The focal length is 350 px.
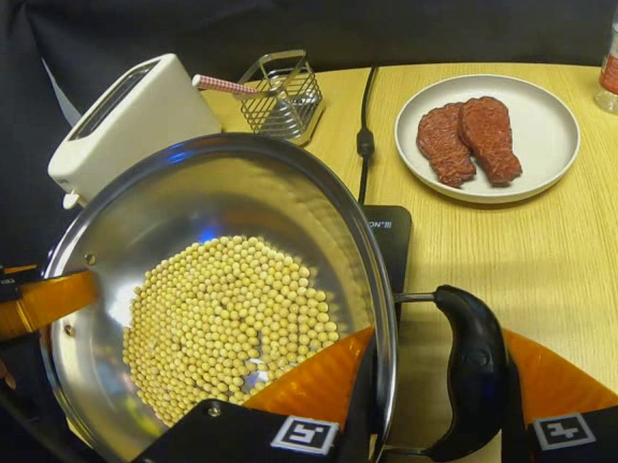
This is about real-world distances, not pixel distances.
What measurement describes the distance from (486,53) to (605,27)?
199 mm

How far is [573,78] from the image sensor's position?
0.33 m

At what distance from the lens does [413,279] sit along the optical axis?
285mm

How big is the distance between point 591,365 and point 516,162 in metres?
0.23

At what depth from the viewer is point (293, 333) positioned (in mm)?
199

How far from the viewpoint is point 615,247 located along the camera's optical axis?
216 millimetres

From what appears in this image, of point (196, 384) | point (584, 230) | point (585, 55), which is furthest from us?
point (585, 55)

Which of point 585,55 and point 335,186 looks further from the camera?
point 585,55

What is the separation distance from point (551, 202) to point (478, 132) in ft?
0.37

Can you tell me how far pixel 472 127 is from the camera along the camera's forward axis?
0.31 meters

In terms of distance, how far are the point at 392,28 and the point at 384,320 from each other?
47.9 cm

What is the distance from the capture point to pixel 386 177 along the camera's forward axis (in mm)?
356

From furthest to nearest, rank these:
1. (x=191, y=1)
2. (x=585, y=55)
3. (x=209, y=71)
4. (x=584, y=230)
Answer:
(x=209, y=71) → (x=191, y=1) → (x=585, y=55) → (x=584, y=230)

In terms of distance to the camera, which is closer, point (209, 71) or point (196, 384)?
point (196, 384)

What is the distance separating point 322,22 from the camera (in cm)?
43.2

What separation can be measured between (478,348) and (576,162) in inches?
12.14

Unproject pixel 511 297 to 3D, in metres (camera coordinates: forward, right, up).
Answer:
(0.243, 0.160, -0.066)

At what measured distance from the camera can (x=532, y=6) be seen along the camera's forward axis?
0.975ft

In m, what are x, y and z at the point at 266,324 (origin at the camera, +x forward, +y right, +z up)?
(0.208, -0.030, -0.065)

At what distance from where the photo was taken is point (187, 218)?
0.25m

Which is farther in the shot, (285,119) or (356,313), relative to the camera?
(285,119)

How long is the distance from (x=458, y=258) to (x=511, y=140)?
0.16 meters

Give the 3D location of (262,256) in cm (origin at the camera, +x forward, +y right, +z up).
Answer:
(23.4, -3.2, -1.9)
